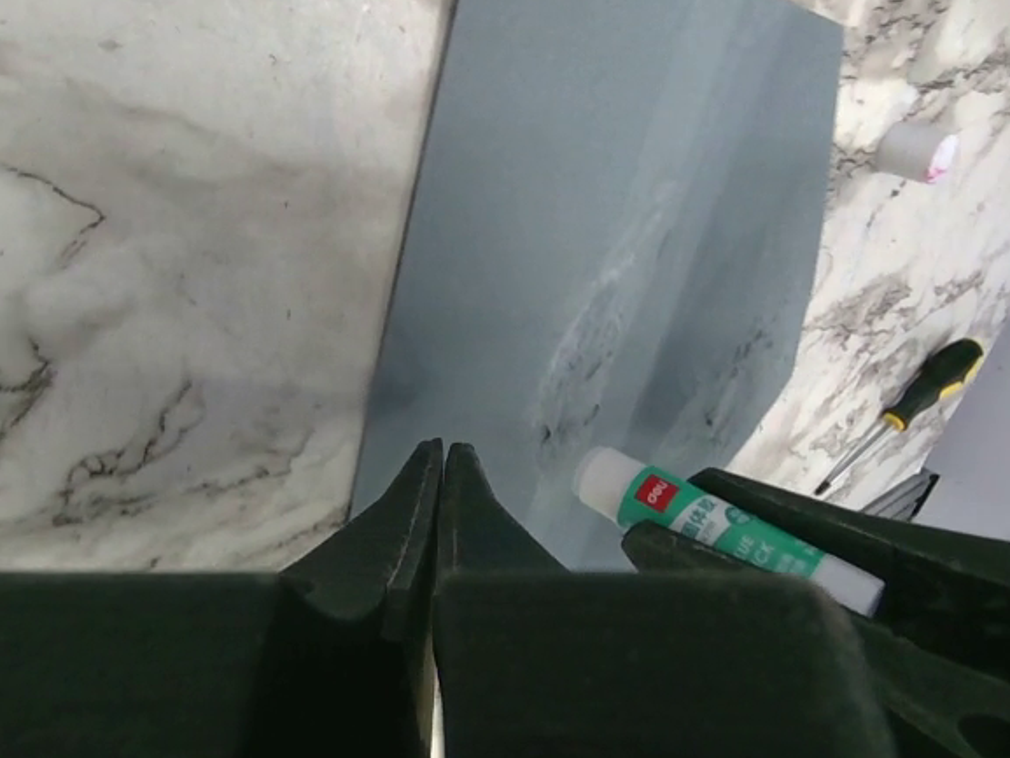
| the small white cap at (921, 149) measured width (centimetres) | 3 |
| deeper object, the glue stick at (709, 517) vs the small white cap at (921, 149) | small white cap |
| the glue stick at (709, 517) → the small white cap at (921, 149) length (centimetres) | 19 |
